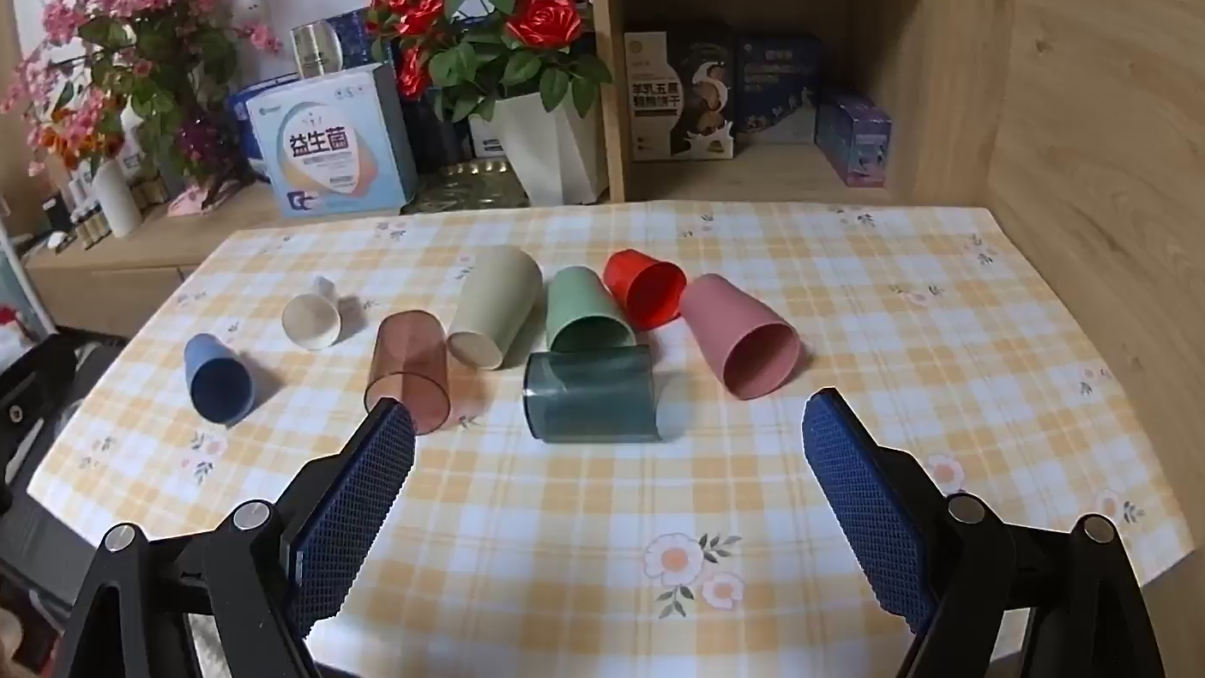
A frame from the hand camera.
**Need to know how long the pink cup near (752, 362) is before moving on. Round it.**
about 12 cm

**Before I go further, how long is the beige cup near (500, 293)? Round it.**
about 12 cm

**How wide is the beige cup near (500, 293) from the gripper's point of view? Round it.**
about 6 cm

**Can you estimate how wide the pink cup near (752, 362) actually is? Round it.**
about 6 cm

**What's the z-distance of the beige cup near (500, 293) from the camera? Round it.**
about 47 cm

